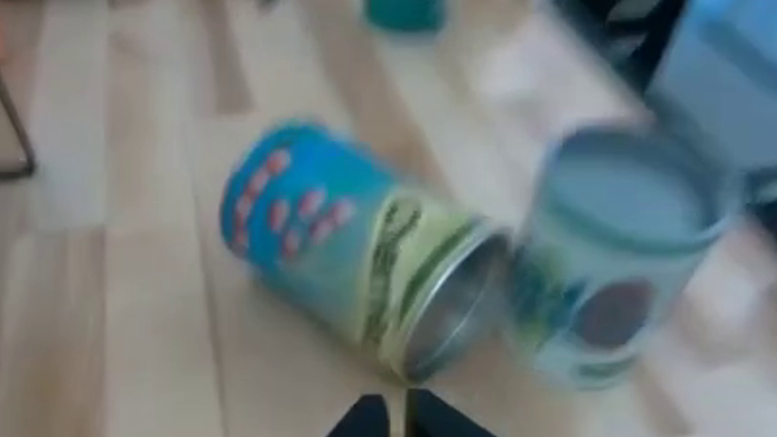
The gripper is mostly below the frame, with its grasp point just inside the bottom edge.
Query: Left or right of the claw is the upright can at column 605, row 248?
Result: Going by the photo, right.
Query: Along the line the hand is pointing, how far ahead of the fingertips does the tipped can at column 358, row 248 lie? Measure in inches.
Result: 4.6 in from the fingertips.
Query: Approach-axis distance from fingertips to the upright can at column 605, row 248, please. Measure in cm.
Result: About 10.1 cm, forward only.
